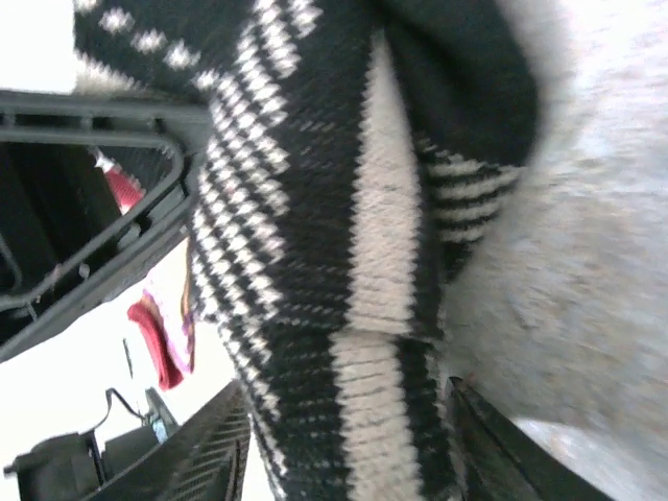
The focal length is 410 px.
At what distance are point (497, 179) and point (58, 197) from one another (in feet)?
0.411

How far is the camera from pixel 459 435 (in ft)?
0.222

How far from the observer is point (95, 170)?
0.420 feet

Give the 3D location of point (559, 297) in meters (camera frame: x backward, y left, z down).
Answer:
(-0.070, -0.039, 0.008)

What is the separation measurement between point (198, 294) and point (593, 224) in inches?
2.47

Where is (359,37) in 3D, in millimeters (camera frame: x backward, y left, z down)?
(-64, -3, -34)

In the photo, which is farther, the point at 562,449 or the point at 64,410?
the point at 64,410

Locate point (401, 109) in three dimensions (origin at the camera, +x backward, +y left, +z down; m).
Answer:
(-0.068, -0.011, -0.024)

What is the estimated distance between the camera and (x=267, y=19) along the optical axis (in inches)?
2.54

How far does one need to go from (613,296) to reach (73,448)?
0.499 meters

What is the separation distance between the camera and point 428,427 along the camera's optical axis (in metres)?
0.062

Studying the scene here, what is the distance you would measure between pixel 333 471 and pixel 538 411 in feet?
0.147

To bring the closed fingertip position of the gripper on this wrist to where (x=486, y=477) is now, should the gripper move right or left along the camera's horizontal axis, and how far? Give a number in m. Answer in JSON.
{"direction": "right", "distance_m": 0.019}

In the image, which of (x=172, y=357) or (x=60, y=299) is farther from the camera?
(x=172, y=357)

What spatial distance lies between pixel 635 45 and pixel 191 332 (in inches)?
11.29

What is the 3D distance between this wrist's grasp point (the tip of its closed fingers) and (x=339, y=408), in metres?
0.040

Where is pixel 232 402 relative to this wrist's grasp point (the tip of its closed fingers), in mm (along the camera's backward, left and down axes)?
(22, 21, -7)

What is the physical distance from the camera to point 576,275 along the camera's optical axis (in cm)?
6.7

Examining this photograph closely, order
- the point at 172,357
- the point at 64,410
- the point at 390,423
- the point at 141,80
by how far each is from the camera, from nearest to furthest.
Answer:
the point at 390,423 → the point at 141,80 → the point at 172,357 → the point at 64,410

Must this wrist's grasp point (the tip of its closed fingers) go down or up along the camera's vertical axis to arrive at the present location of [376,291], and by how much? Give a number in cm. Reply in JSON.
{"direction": "up", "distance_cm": 2.9}

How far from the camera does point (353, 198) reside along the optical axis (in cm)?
6.1

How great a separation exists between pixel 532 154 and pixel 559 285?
0.075 feet

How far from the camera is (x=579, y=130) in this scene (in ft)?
0.205

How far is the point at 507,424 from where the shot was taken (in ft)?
0.220

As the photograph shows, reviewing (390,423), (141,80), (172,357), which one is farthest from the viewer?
(172,357)

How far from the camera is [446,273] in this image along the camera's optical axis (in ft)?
0.278

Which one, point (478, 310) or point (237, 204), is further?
point (478, 310)
